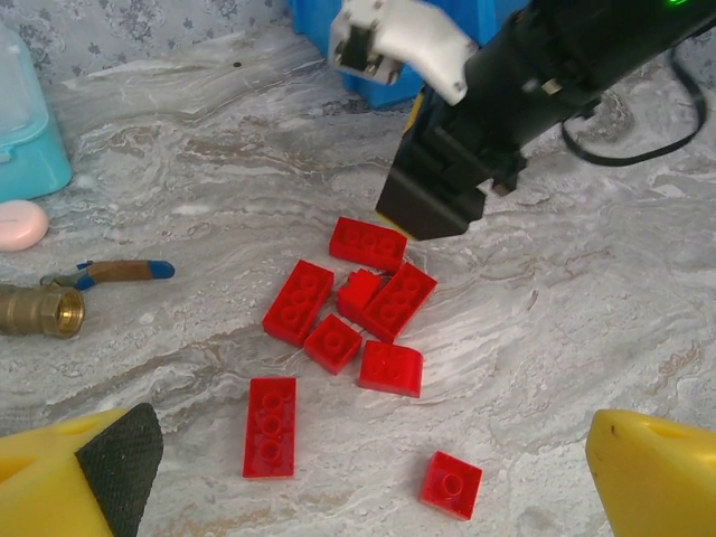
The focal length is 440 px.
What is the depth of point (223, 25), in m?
0.580
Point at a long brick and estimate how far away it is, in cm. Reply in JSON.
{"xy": [270, 426], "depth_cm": 29.3}
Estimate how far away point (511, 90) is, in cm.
21.6
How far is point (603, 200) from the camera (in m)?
0.463
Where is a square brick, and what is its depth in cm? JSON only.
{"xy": [452, 484], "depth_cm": 28.3}
